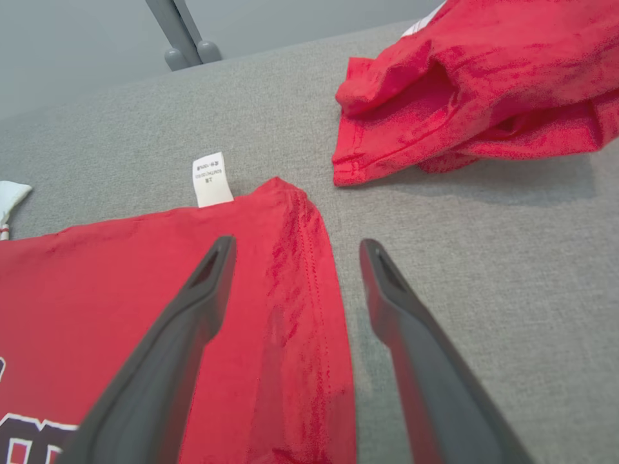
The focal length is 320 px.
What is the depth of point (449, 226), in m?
0.184
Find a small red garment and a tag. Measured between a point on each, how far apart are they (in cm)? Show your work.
Small red garment: pixel (522, 81), depth ≈ 12.6 cm
Tag: pixel (213, 191), depth ≈ 20.7 cm
Gap in the image plane ≈ 15.3 cm
Depth gap = 20.7 − 12.6 = 8.1 cm
Distance = √(gap in the image plane² + depth gap²) = √(15.3² + 8.1²) = 17.3 cm
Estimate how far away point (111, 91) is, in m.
0.365
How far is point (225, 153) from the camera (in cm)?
24.8
